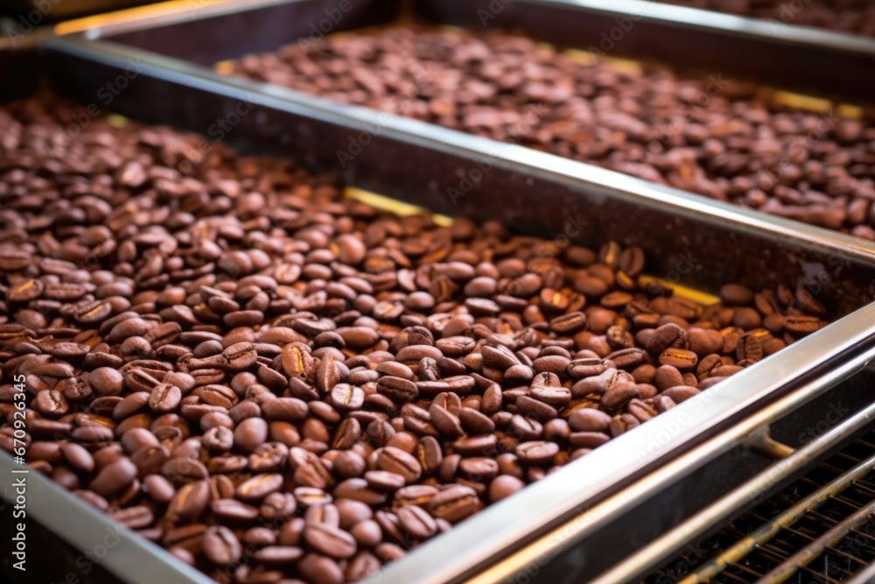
In this image, the depth of the roasted coffee bean at pixel [455, 503] is roughly 0.308m.
In this image, the depth of point [210, 356] is roughly 0.362m.
In this image, the depth of point [22, 303] is roughly 0.396m.
In this image, the depth of point [135, 325] is roughly 0.375m.
In this image, the depth of point [519, 455] is roughly 0.322m.
The vector from the roasted coffee bean at pixel [455, 503] to point [22, 303] has a length of 0.157m.
